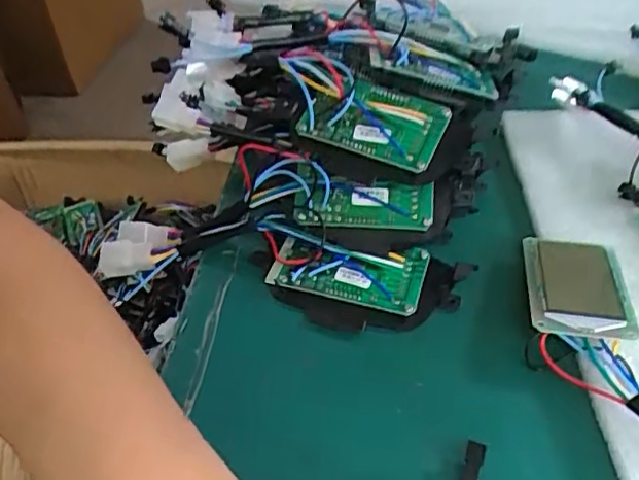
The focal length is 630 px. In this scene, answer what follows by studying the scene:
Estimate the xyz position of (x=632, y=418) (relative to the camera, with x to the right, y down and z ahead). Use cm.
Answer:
(13.5, 7.7, 27.3)

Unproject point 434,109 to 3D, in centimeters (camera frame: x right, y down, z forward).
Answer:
(6.6, -7.5, 36.3)

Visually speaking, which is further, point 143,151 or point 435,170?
point 143,151

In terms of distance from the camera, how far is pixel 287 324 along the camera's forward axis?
337 millimetres

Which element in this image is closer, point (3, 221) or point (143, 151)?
point (3, 221)

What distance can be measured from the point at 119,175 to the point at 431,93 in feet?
2.35

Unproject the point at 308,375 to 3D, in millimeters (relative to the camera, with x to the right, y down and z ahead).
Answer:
(-6, 68, 318)

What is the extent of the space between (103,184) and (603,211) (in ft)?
2.69

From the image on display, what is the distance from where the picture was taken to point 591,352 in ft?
0.98

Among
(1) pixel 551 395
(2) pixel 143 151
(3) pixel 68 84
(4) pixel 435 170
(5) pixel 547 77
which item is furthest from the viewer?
(3) pixel 68 84

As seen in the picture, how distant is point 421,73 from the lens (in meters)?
0.38

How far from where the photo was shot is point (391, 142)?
1.124 feet

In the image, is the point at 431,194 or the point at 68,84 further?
the point at 68,84

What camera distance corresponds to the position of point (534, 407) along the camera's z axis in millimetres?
290

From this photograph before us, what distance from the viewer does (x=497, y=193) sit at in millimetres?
388

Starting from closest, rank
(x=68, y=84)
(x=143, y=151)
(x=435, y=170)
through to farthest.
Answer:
(x=435, y=170) < (x=143, y=151) < (x=68, y=84)

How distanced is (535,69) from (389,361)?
0.24m

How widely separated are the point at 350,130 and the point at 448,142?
55 millimetres

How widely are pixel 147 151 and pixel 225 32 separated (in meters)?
0.52

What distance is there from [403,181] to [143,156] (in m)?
0.68

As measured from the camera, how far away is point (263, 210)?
0.36 m

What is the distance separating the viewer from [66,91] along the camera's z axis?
258.9cm

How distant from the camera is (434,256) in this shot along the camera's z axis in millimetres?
357
